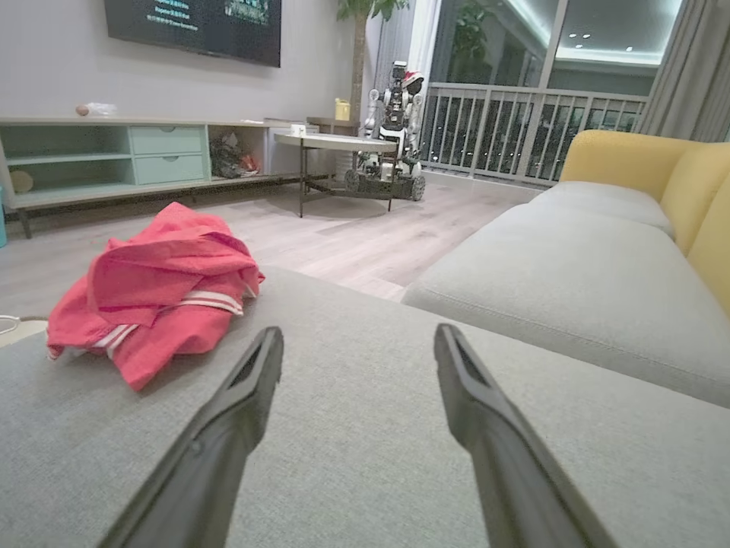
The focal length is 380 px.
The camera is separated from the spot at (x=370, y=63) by 3604 millimeters.
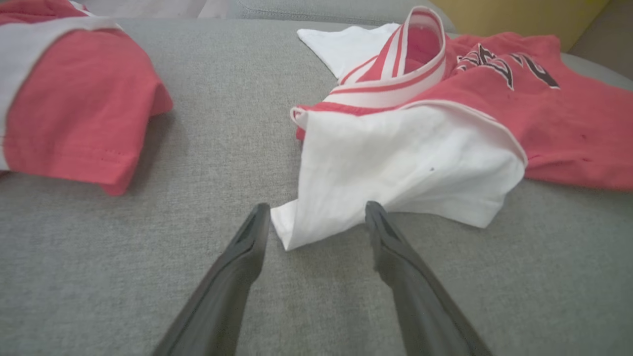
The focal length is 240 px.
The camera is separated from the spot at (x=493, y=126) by 133 millimeters.
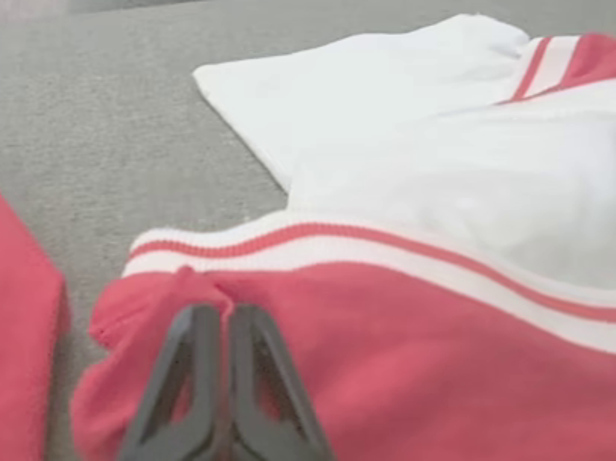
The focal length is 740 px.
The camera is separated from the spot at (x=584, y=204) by 160 millimeters.
